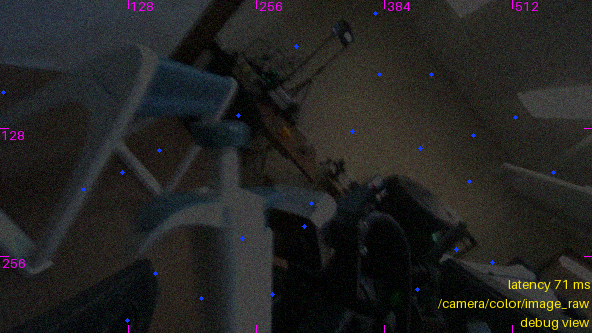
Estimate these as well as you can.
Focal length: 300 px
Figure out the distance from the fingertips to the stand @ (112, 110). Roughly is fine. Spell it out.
Twenty-eight centimetres.
